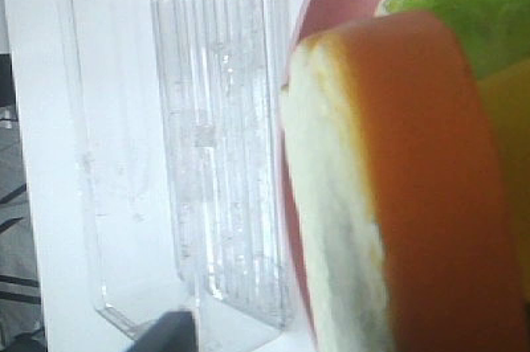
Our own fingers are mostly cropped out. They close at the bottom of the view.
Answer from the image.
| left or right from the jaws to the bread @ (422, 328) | right |
